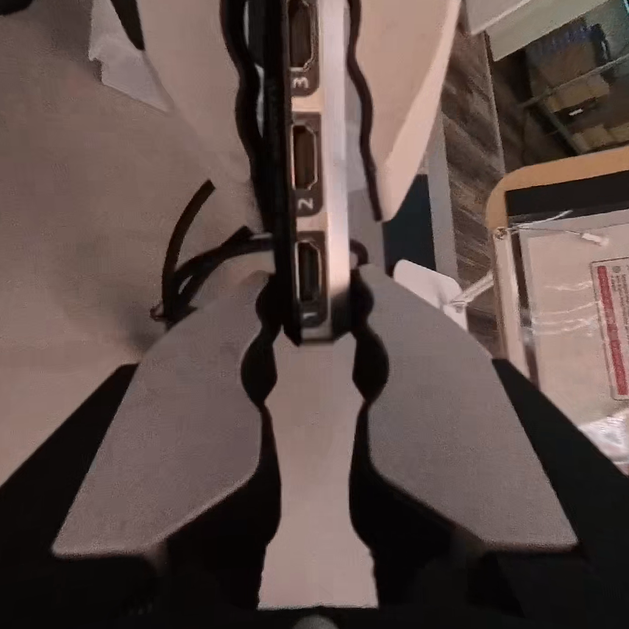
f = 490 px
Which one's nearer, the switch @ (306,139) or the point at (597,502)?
The nearer one is the point at (597,502).
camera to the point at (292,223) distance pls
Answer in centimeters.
It's 11.3 cm away.
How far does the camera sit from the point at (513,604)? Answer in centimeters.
It's roughly 5.8 cm from the lens.
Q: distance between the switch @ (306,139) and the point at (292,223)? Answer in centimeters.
Best guess: 1.9 cm.
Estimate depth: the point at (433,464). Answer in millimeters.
It's 74 mm away.
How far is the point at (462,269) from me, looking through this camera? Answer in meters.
2.359 m or so.
